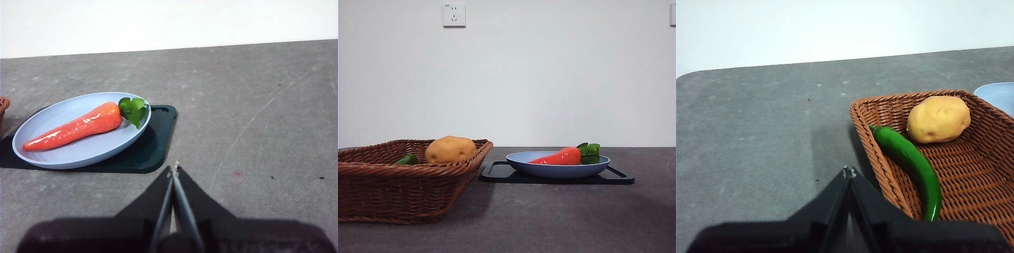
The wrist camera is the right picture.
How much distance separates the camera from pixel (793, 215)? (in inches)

3.3in or so.

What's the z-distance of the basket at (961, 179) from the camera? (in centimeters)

I'd estimate 28.2cm.

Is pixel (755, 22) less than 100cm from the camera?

yep

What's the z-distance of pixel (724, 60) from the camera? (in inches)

Looks like 27.1in.

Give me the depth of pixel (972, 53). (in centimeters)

Approximately 78.0cm.

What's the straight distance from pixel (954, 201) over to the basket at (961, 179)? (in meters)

The distance is about 0.039m.

